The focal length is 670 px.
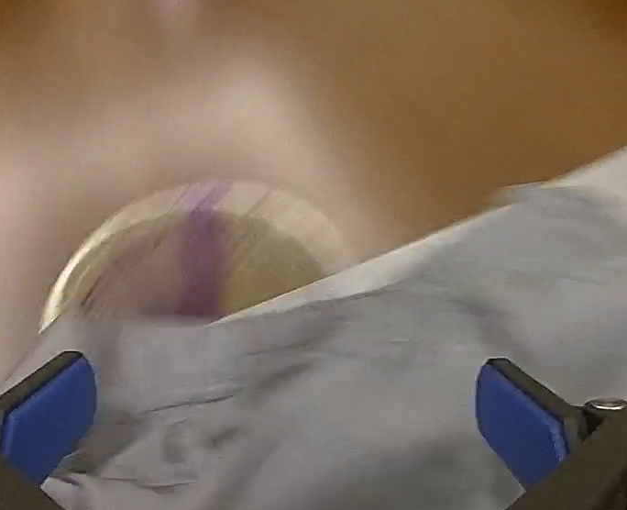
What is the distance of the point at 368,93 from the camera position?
1345 mm

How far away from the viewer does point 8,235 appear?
115.4cm

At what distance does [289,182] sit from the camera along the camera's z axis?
119.7 centimetres

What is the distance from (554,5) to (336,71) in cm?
60.1

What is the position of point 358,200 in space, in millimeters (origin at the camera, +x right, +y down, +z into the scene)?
(76, -91, 1163)

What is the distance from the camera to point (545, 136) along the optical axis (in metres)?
1.242

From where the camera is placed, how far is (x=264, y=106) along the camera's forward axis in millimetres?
1333

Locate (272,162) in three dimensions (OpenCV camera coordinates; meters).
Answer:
(-0.073, -0.164, 1.233)

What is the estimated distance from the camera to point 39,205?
1.198 metres

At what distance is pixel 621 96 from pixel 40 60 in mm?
1300

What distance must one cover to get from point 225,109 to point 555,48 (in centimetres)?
73.6

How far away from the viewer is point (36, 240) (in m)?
1.148

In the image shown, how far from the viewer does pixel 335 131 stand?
4.177ft

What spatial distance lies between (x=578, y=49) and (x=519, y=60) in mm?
161

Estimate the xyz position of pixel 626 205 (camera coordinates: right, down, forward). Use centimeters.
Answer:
(22.2, -3.2, 45.6)

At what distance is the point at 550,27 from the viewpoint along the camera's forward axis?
147.1cm
